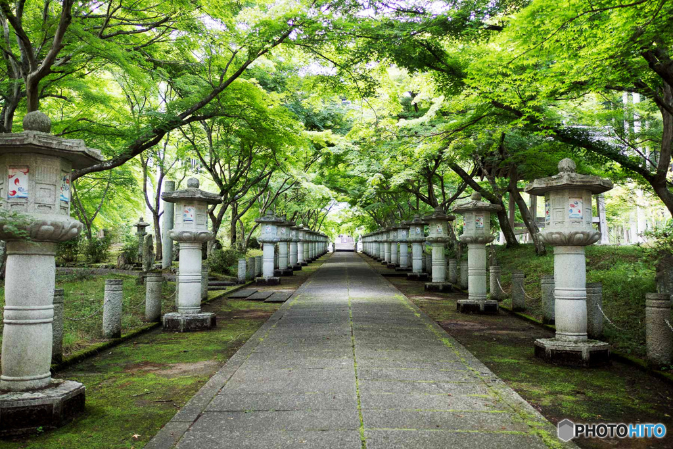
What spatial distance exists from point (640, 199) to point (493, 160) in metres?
12.9

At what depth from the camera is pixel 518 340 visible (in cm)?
739

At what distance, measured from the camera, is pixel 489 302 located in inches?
404

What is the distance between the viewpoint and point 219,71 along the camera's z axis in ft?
39.3

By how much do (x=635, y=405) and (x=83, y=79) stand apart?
46.8ft

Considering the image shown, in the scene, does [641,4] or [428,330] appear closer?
[641,4]

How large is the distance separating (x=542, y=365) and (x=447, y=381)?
182 centimetres

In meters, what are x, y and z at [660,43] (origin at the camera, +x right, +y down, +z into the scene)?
(5.32, -2.97, 7.08)

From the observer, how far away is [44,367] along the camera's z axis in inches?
159

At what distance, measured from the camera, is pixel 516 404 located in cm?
421

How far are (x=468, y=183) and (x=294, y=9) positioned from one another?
1116 cm

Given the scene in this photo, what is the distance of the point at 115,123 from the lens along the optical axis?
13.8 meters

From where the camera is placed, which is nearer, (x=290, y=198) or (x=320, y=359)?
(x=320, y=359)

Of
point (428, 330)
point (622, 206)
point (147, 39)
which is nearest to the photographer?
point (428, 330)

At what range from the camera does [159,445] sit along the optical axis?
3.35 m

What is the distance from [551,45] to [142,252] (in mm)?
17347

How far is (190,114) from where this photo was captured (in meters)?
11.2

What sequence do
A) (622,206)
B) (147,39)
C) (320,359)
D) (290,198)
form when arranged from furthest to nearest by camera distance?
1. (290,198)
2. (622,206)
3. (147,39)
4. (320,359)

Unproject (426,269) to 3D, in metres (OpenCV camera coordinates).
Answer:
(4.29, 2.15, 20.48)

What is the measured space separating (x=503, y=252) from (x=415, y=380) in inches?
637

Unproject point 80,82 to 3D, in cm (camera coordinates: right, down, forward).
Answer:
(-705, -391, 1188)

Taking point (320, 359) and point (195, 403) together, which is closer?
point (195, 403)

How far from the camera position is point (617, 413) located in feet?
13.6
